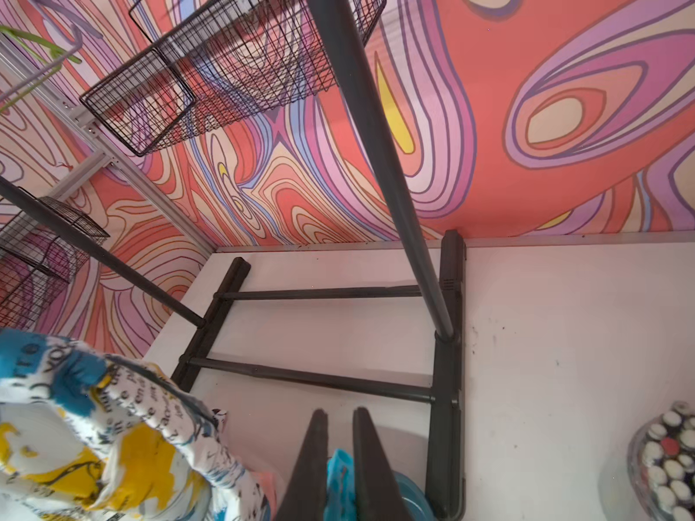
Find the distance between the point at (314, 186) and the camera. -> 61.7 cm
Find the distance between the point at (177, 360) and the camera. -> 70.0 cm
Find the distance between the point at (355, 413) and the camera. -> 9.6 cm
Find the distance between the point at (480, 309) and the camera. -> 45.6 cm
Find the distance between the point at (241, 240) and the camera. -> 89.1 cm
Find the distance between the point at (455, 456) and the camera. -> 33.8 cm
